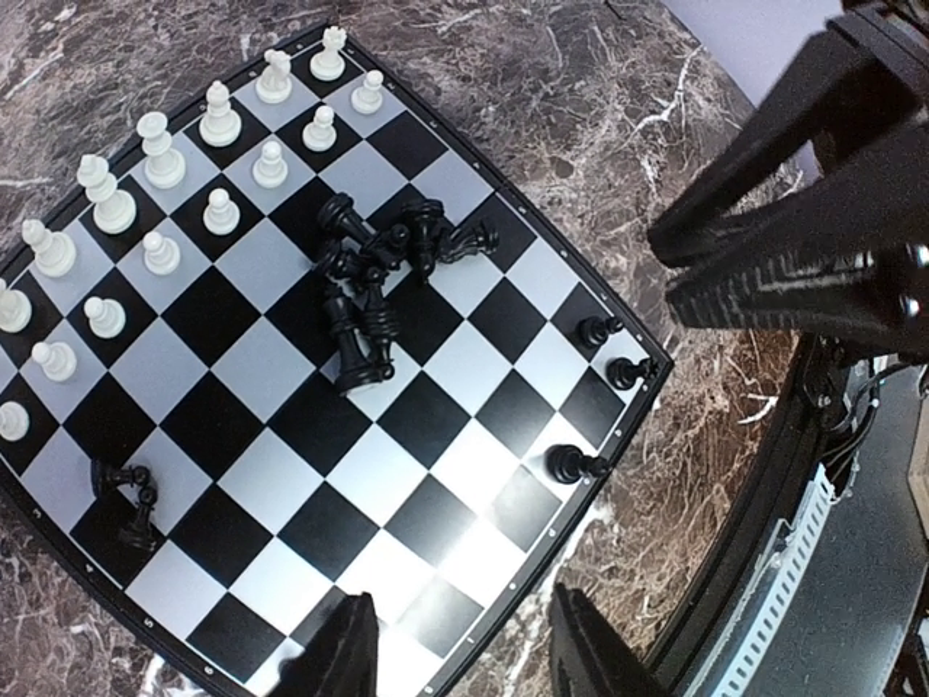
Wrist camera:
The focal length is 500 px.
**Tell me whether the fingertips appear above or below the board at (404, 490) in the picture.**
Below.

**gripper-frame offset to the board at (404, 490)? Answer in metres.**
left by 0.023 / down by 0.050 / forward by 0.100

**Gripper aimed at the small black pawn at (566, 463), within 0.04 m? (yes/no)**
No.

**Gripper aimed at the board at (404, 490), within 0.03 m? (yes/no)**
No.

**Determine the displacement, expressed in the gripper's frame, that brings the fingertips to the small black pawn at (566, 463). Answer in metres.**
right by 0.050 / down by 0.051 / forward by 0.120

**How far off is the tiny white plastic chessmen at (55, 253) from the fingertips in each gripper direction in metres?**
left by 0.165 / up by 0.059 / forward by 0.096

